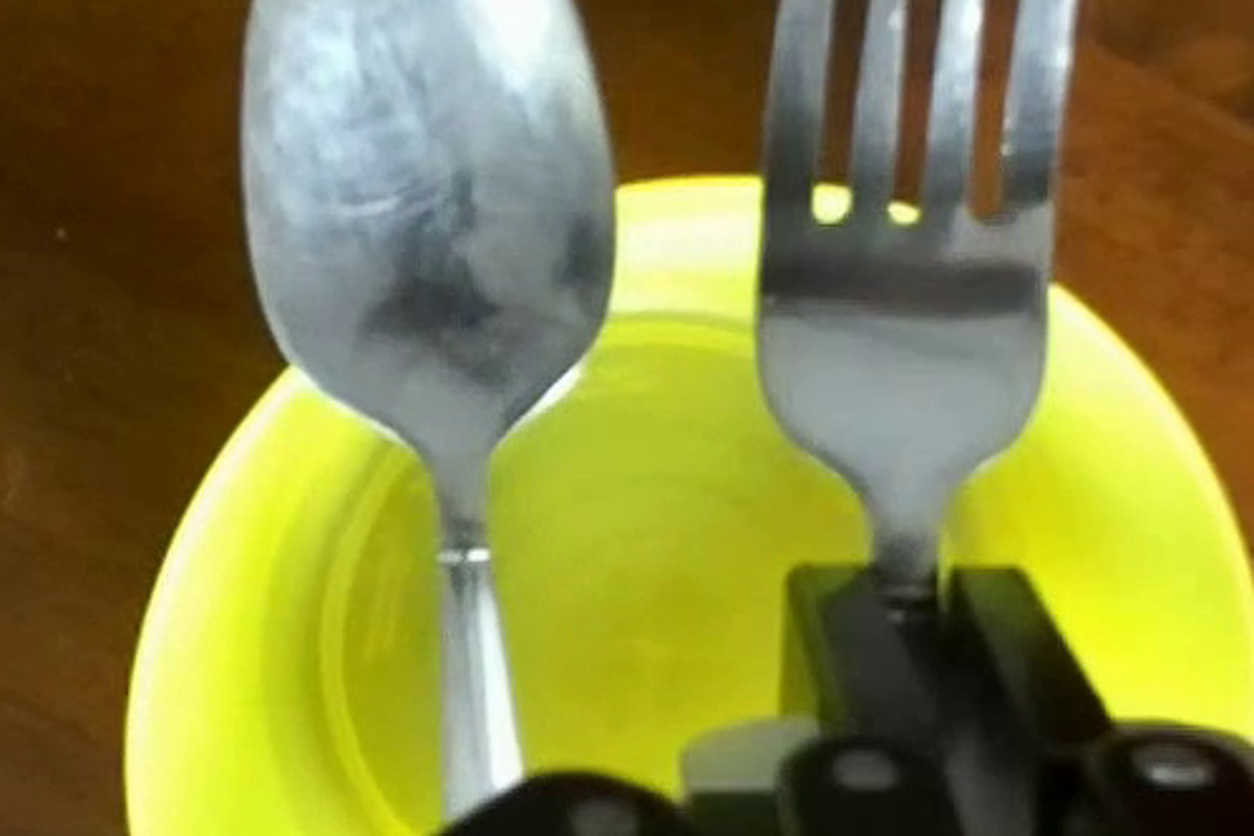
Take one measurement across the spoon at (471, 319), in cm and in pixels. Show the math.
Physical size ≈ 3.0 cm
Edge pixels: (270, 327), (603, 315)
Apparent size = √((603 − 270)² + (327 − 315)²) = 333 px
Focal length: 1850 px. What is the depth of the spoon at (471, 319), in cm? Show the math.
Distance from the camera = focal length × physical size ÷ apparent size = 1850 × 3.0 ÷ 333 = 16.7 cm
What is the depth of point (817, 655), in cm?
15.2
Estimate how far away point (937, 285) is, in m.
0.18
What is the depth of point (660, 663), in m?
0.24
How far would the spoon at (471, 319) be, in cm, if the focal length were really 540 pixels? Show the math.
Distance from the camera = focal length × physical size ÷ apparent size = 540 × 3.0 ÷ 333 = 4.9 cm
